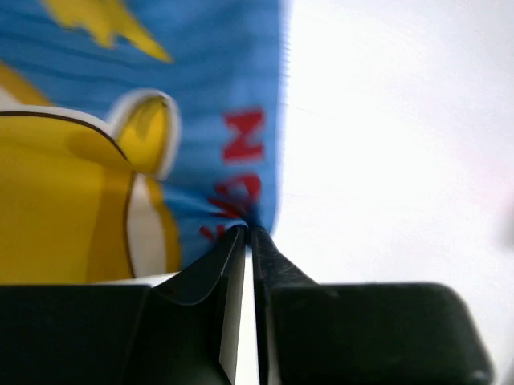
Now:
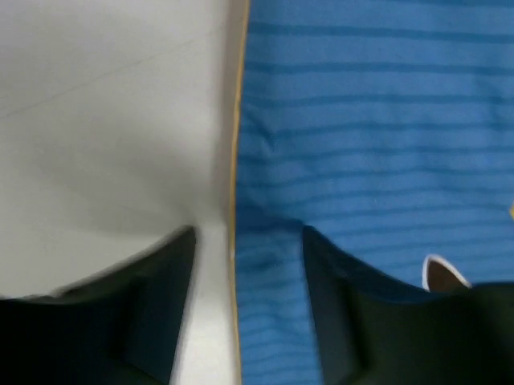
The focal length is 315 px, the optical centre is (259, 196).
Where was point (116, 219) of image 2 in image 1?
out of view
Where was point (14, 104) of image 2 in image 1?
out of view
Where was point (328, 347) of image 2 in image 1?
on the gripper
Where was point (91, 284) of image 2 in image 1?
on the gripper
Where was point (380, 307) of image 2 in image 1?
on the gripper
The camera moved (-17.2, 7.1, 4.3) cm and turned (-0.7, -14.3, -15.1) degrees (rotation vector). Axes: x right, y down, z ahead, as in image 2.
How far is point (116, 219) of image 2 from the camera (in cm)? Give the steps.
In image 1: out of view, so can't triangulate
Estimated depth: about 13.9 cm
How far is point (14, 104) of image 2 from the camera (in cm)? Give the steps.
In image 1: out of view, so can't triangulate
Estimated depth: about 11.4 cm
